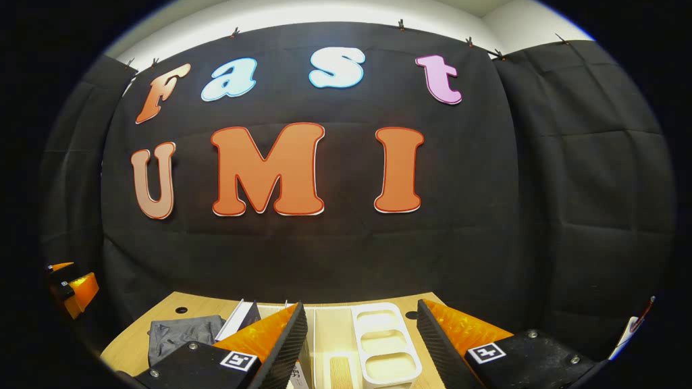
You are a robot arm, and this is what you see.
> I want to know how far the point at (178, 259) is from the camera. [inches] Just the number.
25.8
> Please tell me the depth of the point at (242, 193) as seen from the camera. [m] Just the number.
0.627
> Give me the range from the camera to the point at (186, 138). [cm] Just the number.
60.3
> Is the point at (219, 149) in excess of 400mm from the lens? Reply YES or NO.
YES.
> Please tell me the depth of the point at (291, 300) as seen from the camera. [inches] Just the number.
27.5
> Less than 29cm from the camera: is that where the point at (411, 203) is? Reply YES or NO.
NO.
